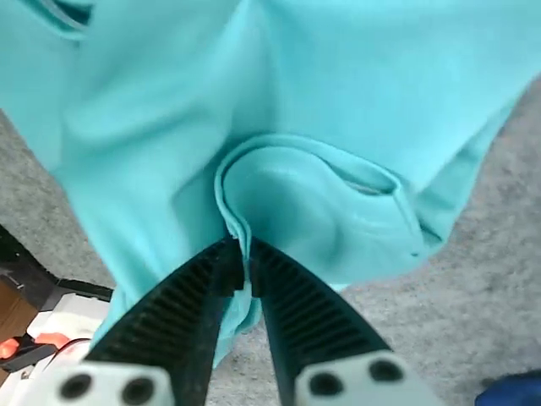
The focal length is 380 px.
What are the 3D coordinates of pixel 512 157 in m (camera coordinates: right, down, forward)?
(0.085, -0.014, 0.133)

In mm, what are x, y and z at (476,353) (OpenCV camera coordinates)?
(113, 83, 207)

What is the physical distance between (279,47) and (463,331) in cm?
17.2

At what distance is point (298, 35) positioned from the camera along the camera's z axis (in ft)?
0.351

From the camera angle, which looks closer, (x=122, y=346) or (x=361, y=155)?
(x=122, y=346)

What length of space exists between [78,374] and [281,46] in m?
0.094

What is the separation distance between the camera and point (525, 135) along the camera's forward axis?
0.127 meters

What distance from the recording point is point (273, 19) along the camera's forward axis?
0.340 ft

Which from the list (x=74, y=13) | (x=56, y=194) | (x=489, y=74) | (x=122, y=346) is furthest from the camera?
(x=56, y=194)

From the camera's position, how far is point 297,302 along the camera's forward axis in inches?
3.97

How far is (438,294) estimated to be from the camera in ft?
0.599

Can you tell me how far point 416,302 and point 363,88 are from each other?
0.121 m

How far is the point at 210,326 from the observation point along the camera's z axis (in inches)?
4.03

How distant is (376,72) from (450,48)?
0.019 metres

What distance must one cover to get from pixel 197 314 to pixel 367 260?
65mm

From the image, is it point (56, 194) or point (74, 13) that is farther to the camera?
point (56, 194)

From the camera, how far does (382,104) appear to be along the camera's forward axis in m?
0.115

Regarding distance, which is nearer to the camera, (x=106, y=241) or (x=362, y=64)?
(x=362, y=64)

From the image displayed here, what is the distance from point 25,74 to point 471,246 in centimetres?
18.8

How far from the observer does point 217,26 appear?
0.104m

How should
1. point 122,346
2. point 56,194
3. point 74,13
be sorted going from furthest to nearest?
point 56,194
point 74,13
point 122,346

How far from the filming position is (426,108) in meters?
0.111

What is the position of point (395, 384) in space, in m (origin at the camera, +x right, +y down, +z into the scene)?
(0.025, 0.036, 0.075)
